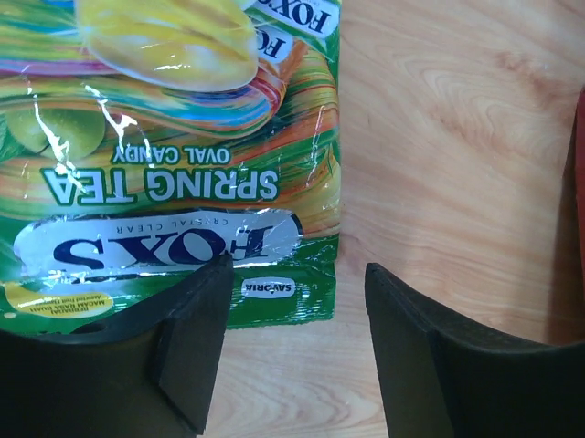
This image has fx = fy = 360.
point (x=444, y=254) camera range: 18.3 cm.
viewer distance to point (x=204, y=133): 12.7 cm.
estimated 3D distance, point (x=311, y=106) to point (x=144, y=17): 6.3 cm.
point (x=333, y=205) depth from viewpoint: 14.6 cm.
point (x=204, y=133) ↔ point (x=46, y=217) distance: 6.1 cm.
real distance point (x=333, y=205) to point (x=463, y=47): 10.0 cm.
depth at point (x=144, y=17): 11.7 cm.
